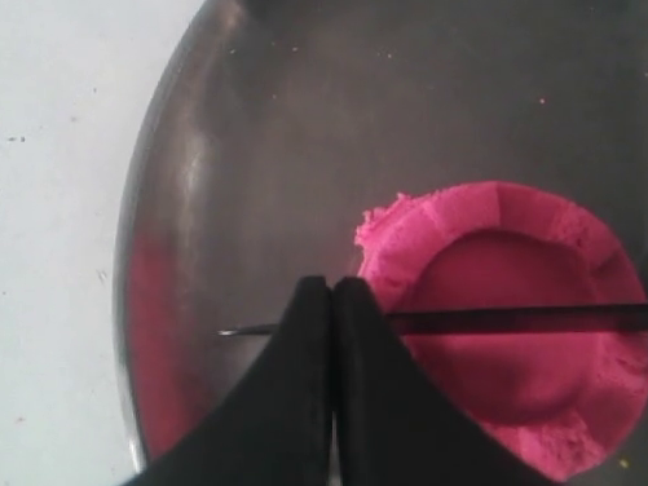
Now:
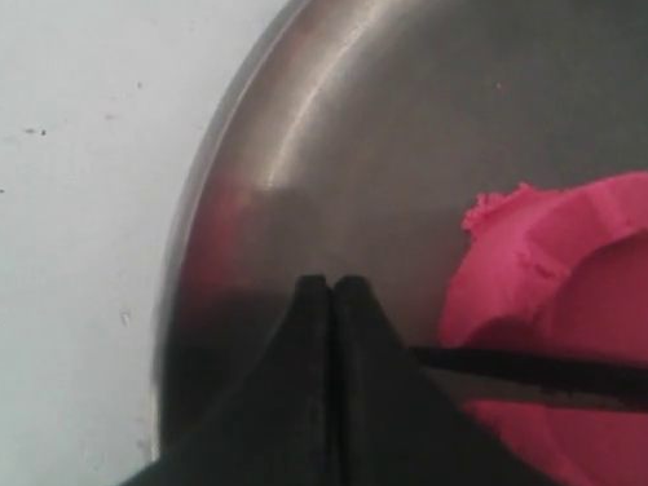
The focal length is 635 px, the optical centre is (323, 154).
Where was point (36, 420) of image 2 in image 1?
[41, 361]
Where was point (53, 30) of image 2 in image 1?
[23, 54]
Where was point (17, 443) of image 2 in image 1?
[28, 380]
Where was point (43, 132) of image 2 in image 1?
[22, 139]
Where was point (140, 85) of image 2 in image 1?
[98, 91]
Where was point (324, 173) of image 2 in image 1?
[249, 147]
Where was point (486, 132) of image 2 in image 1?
[380, 98]
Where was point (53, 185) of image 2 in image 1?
[36, 180]
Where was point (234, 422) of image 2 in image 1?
on the gripper
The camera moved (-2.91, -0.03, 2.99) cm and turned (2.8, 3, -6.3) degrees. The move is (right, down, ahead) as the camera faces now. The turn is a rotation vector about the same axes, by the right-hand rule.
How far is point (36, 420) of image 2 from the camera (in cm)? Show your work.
Same point in image 1: (41, 361)
Lens distortion: small
Without the rotation = (41, 361) rotated by (-2.8, -3, 6.3) degrees = (-29, 366)
Parallax in x = -29 - 36 = -65 px
Pixels from centre = -29 - 323 = -352 px
Depth = (focal length * move right - pixels from centre * move ahead) / parallax = (635 * (-2.91) - (-352) * 2.99) / (-65) = (-1847.85 - (-1052.48)) / (-65) = -795.37 / (-65) = 12.2 cm
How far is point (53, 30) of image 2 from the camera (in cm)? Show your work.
Same point in image 1: (23, 54)
Lens distortion: small
Without the rotation = (23, 54) rotated by (-2.8, -3, 6.3) degrees = (-5, 49)
Parallax in x = -5 - 53 = -58 px
Pixels from centre = -5 - 323 = -328 px
Depth = (focal length * move right - pixels from centre * move ahead) / parallax = (635 * (-2.91) - (-328) * 2.99) / (-58) = (-1847.85 - (-980.72)) / (-58) = -867.13 / (-58) = 15.0 cm
